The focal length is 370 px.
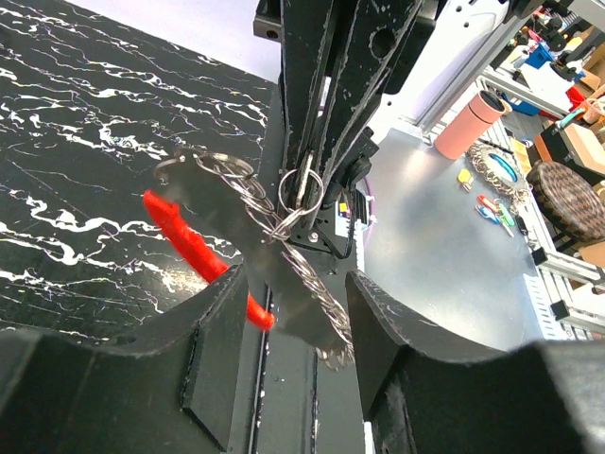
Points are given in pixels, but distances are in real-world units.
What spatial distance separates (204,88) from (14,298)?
0.413m

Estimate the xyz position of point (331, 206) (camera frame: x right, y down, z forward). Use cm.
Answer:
(4.1, -3.5, 55.1)

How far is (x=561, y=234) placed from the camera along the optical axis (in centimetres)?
127.3

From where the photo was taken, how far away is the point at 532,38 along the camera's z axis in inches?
44.24

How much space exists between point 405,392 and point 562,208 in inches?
55.03

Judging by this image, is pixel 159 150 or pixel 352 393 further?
pixel 159 150

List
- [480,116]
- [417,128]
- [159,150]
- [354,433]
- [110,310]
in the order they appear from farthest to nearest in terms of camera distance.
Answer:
[417,128] → [480,116] → [159,150] → [354,433] → [110,310]

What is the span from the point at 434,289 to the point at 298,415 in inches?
11.30

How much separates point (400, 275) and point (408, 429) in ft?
1.605

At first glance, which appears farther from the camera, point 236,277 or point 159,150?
point 159,150

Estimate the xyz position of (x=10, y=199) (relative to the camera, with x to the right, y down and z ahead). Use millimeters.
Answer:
(-312, -33, 388)

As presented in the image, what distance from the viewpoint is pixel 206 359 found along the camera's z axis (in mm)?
78

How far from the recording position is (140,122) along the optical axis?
1.685 feet

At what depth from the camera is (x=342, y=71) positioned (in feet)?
0.419

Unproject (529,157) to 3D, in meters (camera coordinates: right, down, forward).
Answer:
(1.487, -0.480, 2.403)

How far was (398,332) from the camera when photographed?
3.28 inches

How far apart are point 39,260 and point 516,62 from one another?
4.671 ft

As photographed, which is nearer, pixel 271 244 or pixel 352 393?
pixel 271 244

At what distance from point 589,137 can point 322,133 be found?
2755 mm

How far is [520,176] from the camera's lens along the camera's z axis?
0.851 metres

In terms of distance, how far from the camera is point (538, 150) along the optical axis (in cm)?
233.5

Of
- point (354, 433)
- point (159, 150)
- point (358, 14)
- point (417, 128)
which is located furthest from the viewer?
point (417, 128)

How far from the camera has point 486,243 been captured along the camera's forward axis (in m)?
0.670
